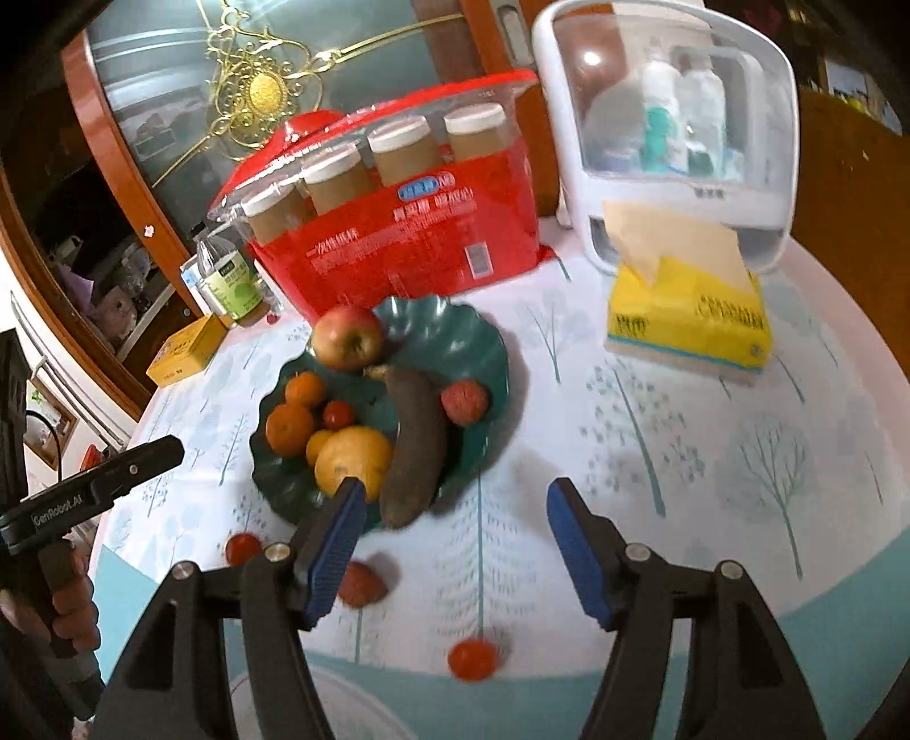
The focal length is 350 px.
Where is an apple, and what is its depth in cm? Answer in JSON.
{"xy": [348, 337], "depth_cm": 29.5}
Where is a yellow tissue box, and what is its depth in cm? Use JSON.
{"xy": [689, 313], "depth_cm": 20.2}
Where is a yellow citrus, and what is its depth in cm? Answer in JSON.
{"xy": [354, 459], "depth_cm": 20.9}
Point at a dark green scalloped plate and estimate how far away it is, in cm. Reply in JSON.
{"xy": [484, 342], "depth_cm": 28.8}
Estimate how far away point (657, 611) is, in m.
0.053
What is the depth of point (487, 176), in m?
0.263
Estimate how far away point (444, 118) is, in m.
0.239
